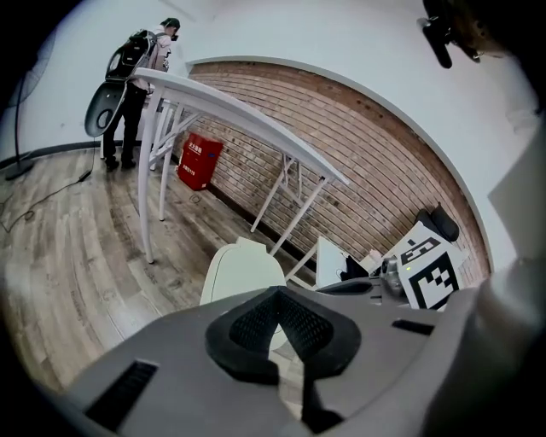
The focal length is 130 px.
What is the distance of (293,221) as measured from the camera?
74.7 centimetres

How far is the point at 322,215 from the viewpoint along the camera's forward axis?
0.99 m

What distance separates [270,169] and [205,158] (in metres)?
0.64

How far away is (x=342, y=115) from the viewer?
72.6 centimetres

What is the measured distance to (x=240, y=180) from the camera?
1178 millimetres

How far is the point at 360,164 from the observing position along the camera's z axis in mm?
785

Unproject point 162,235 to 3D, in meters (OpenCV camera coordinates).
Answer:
(-0.693, 0.094, 0.646)

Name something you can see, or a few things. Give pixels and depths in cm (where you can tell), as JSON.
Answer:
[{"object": "trash bin", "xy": [239, 269], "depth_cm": 32.3}, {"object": "person", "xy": [162, 43]}]

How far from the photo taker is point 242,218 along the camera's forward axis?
1259mm

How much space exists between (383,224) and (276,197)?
0.90m

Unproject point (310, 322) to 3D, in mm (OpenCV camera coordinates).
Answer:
(22, 64, 66)

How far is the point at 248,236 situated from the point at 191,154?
1.00m

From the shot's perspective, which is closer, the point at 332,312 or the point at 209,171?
the point at 332,312

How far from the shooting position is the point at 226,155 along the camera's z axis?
1.16 metres

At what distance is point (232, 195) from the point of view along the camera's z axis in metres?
1.25

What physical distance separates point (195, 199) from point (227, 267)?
3.462 feet

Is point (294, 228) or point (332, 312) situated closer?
point (332, 312)
